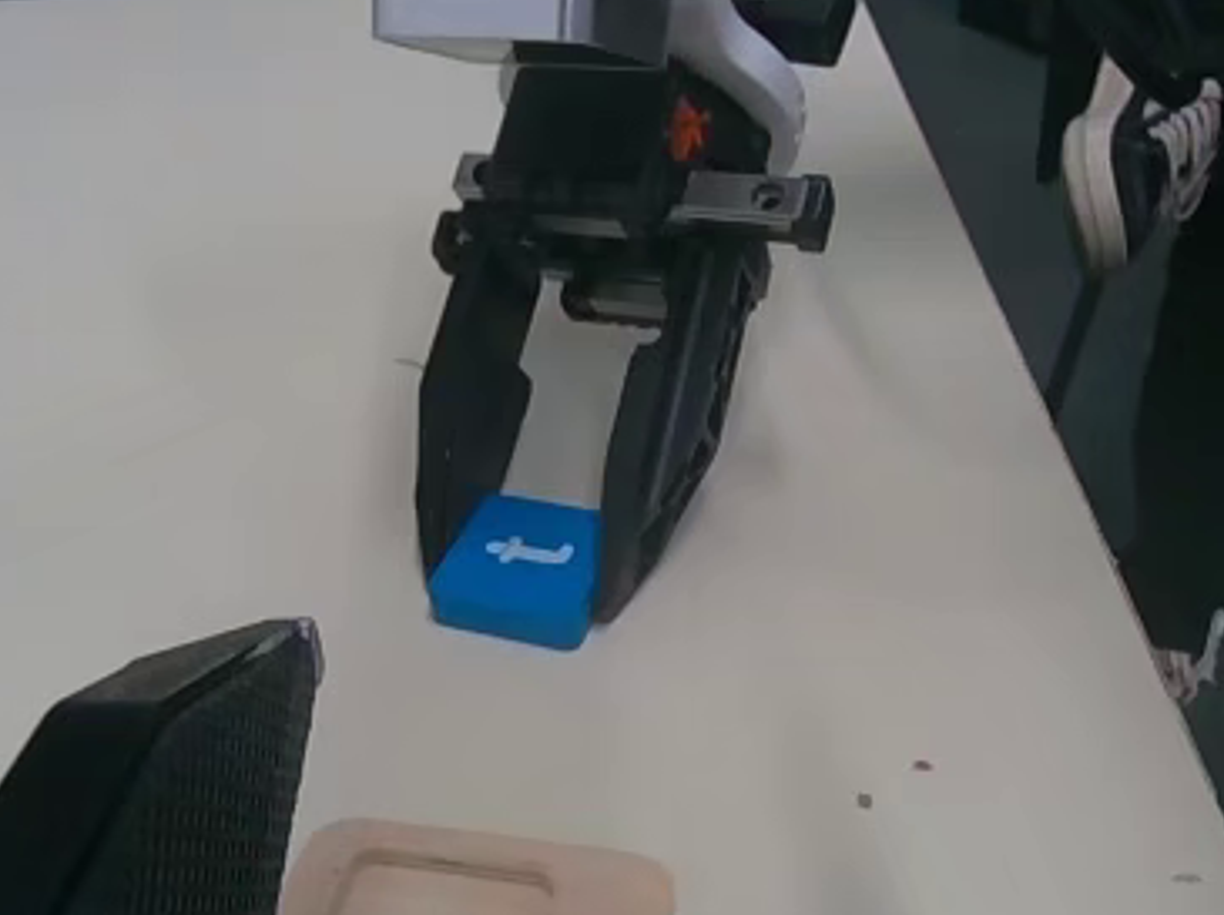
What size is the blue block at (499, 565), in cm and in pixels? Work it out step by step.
True span ≈ 2.9 cm
Edges: (448, 556), (590, 582)
Span in pixels = √((590 - 448)² + (582 - 556)²) = 144 px
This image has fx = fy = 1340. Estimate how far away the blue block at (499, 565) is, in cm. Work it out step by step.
Distance = focal length · true span / span in pixels = 1340 · 2.9 / 144 = 27.0 cm
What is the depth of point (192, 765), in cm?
7.8
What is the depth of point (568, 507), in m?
0.27
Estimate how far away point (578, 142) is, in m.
0.26
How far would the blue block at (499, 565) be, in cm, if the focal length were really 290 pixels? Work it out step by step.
Distance = focal length · true span / span in pixels = 290 · 2.9 / 144 = 5.8 cm
